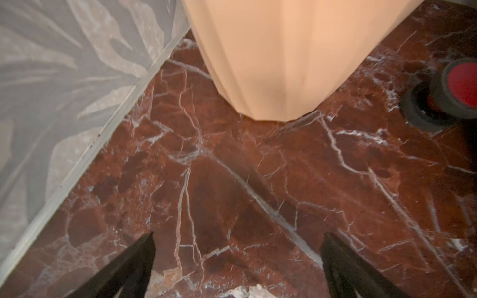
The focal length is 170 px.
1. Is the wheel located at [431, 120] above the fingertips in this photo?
Yes.
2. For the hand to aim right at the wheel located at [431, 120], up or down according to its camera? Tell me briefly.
In the picture, up.
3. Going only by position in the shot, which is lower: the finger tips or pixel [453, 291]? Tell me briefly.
Pixel [453, 291] is lower in the shot.
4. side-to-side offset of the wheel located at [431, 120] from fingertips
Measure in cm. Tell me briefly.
21.2 centimetres right or so.
